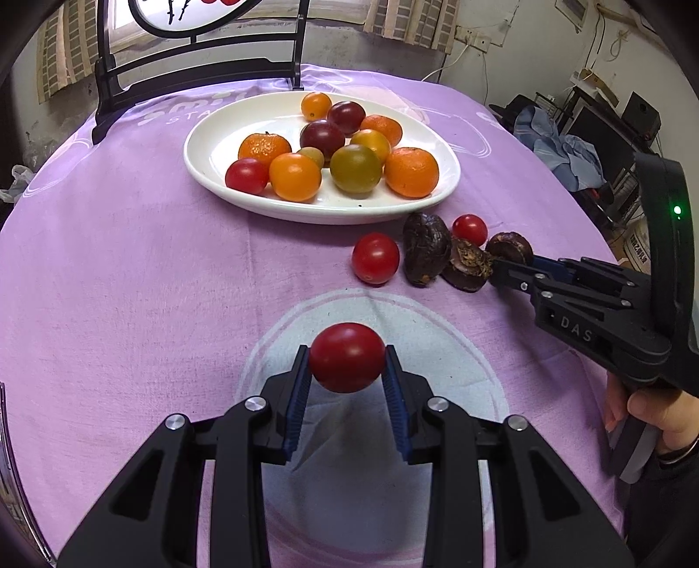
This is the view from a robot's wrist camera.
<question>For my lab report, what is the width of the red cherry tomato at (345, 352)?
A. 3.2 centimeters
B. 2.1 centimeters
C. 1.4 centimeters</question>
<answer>A. 3.2 centimeters</answer>
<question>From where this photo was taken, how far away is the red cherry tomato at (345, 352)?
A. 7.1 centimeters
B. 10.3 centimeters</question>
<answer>B. 10.3 centimeters</answer>
